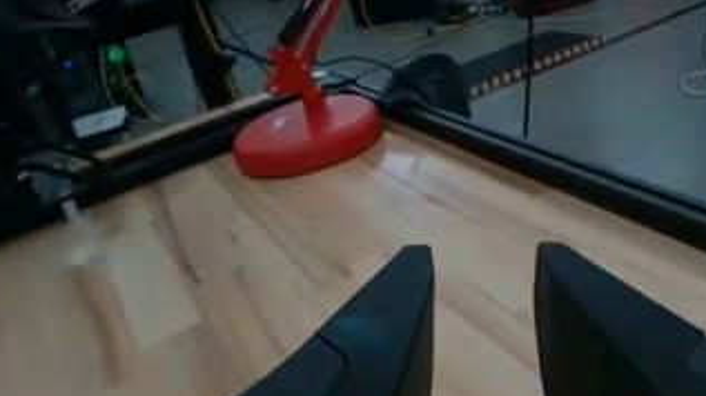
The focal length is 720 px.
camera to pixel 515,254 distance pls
I'd estimate 0.446 meters.
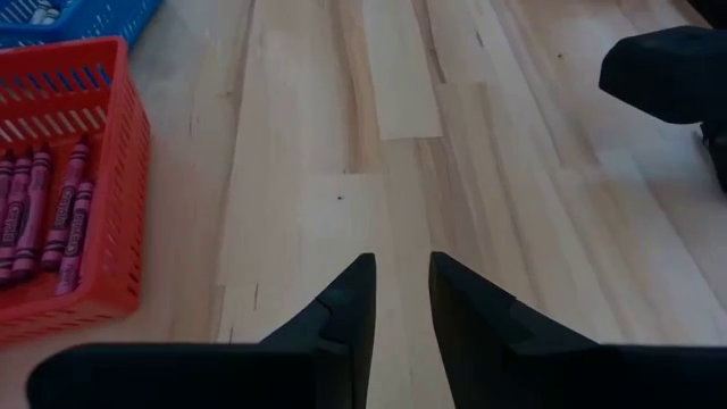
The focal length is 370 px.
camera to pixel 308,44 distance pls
I'd estimate 0.289 meters.
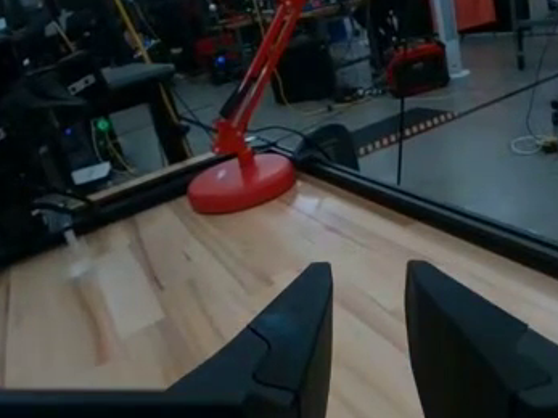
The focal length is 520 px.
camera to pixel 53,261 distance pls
I'd estimate 0.665 meters.
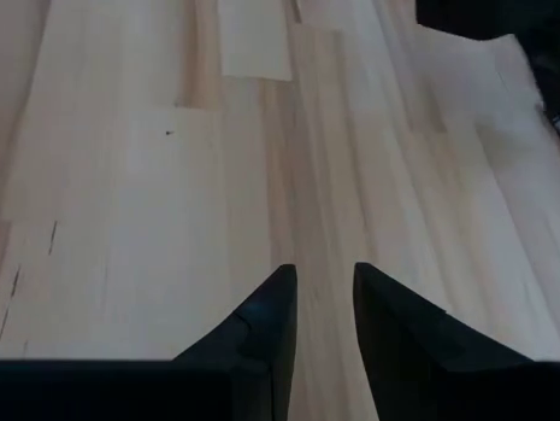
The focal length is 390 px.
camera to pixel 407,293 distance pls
I'd estimate 0.085 meters.
